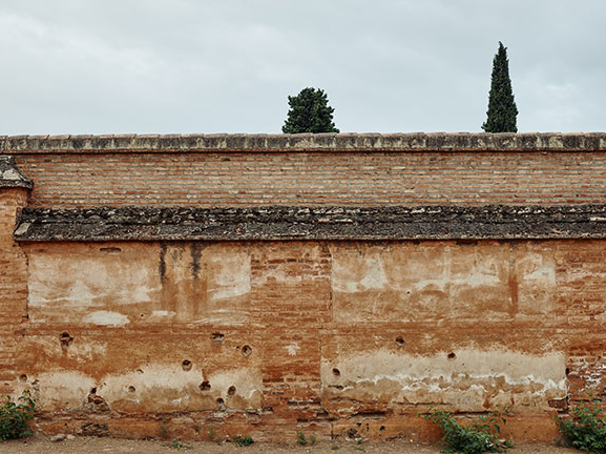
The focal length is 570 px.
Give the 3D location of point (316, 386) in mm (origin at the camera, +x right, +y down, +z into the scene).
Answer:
(169, 1974, 7080)

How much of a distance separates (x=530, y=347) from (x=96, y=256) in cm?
557

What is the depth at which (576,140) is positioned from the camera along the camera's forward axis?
7559mm

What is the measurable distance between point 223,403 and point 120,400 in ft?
4.22

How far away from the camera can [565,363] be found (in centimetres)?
716

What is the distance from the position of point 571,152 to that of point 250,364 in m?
5.03

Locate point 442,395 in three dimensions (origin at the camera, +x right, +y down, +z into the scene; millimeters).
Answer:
(1739, 2099, 7135)

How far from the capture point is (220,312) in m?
7.14

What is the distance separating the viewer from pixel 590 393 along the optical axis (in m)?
7.15

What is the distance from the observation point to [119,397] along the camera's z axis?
7084 mm

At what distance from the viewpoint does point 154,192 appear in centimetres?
749

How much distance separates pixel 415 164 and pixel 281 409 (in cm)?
359

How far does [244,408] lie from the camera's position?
279 inches

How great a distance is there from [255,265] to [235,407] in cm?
178

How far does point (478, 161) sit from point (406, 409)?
3.33 meters

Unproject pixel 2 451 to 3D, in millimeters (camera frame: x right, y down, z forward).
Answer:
(-3492, 2607, 6573)

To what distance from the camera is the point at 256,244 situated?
716 cm

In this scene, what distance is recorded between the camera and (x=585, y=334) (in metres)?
7.18
